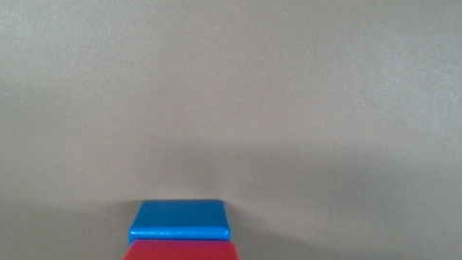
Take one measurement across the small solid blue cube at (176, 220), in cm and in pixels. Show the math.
Actual size ≈ 4.6 cm
Opposite edges: (133, 222), (226, 219)
Size in pixels = sqrt((226 - 133)^2 + (222 - 219)^2) = 93 px
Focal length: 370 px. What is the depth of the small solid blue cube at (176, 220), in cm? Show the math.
Distance from the camera = focal length * actual size / size in pixels = 370 * 4.6 / 93 = 18.3 cm
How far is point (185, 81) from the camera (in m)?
0.209
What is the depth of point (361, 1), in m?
0.205
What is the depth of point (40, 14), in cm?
20.1
